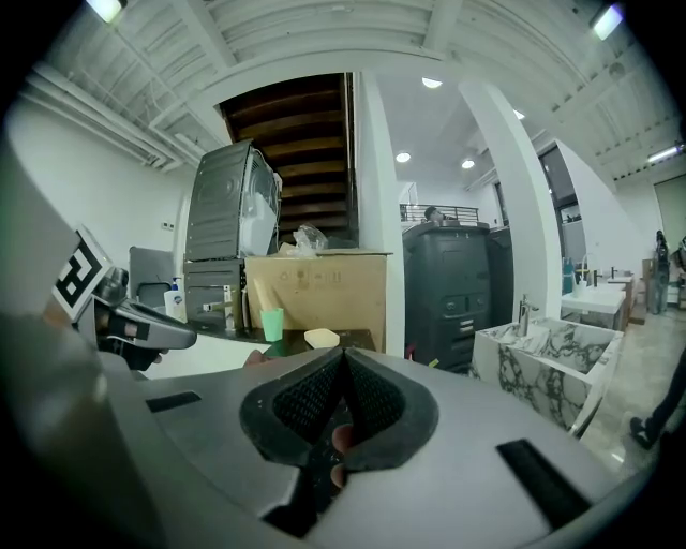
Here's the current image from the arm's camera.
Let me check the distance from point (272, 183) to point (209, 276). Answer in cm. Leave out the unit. 87.7
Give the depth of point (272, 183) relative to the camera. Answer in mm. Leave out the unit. 1205
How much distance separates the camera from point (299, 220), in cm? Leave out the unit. 238.9
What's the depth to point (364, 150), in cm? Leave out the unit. 113.7
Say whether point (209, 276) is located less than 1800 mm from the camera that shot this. Yes.
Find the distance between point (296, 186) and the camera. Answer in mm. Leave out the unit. 1969
